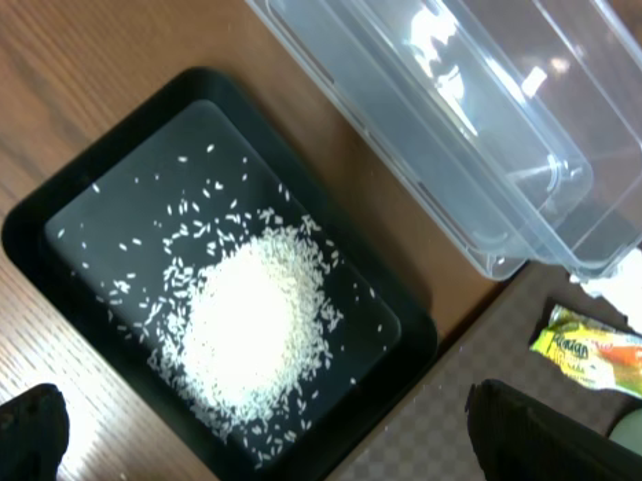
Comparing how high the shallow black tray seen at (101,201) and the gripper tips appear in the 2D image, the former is higher.
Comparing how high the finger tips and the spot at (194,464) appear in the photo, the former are higher.
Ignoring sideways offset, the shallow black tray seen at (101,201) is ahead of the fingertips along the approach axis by 23.7 centimeters.
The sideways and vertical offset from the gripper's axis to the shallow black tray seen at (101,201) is 11.9 centimeters to the left and 4.0 centimeters down.
